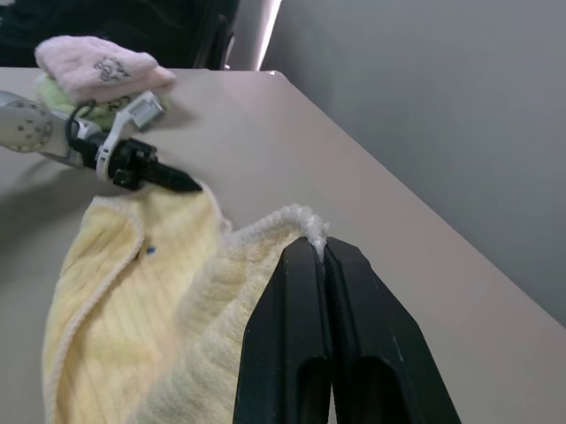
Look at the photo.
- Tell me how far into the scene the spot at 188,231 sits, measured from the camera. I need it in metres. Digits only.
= 0.415
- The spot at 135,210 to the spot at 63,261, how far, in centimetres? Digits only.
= 9.5
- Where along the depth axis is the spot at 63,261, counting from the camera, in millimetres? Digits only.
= 351
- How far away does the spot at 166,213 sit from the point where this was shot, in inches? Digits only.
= 16.8
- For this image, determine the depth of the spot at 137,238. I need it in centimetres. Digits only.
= 38.9
